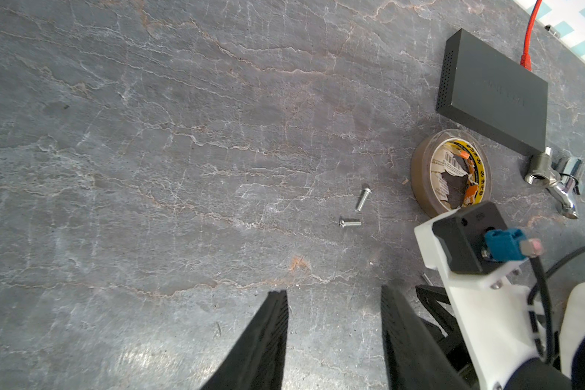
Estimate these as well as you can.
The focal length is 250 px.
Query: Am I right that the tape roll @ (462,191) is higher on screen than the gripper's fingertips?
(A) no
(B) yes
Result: B
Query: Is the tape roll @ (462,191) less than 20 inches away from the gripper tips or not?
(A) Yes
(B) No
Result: A
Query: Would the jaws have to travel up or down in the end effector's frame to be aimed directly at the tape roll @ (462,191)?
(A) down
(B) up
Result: A
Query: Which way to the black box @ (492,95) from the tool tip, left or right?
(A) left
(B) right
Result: B
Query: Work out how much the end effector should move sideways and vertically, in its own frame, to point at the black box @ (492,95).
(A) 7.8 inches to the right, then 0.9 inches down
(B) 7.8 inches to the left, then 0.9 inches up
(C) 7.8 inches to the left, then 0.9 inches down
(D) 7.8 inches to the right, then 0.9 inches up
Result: D
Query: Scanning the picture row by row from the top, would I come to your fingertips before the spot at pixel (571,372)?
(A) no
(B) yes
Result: B
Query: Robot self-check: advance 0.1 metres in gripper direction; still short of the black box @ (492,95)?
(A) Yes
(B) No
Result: A
